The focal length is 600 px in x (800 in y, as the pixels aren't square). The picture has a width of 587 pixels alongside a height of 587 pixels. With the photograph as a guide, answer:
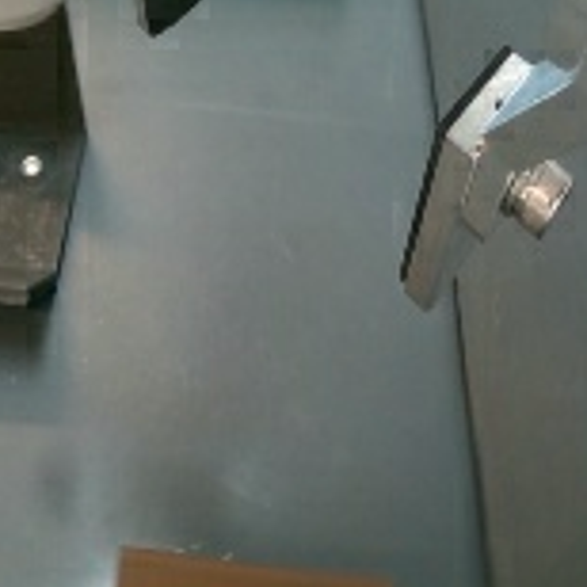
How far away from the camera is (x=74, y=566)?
0.25 metres

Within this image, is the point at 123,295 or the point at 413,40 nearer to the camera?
the point at 123,295

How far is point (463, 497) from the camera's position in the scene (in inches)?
11.00

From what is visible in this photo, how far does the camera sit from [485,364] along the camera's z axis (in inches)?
11.43

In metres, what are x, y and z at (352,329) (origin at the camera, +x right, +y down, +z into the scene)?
(0.029, 0.013, 0.306)

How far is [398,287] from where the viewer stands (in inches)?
12.54

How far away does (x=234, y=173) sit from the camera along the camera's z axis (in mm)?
335

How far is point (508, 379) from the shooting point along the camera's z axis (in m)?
0.28

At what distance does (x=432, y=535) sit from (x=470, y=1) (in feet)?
0.81

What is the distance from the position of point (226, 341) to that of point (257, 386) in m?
0.02

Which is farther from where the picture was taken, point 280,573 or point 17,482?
point 17,482

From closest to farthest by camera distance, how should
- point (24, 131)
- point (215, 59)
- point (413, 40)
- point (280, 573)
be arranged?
point (280, 573), point (24, 131), point (215, 59), point (413, 40)

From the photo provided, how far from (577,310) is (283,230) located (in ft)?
0.47

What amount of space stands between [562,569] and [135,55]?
1.002 ft

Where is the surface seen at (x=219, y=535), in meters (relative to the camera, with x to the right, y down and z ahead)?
(-0.032, 0.077, 0.258)

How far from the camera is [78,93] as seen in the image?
307 mm

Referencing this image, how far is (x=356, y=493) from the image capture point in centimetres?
27.3

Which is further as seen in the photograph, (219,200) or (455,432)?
(219,200)

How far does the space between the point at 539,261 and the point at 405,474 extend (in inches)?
3.87

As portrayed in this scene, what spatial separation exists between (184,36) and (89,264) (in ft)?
0.46

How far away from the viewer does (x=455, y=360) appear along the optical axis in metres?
0.31

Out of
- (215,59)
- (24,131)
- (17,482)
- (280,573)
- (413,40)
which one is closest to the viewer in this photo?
(280,573)

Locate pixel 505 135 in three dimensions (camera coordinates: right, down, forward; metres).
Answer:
(0.037, -0.021, 0.105)
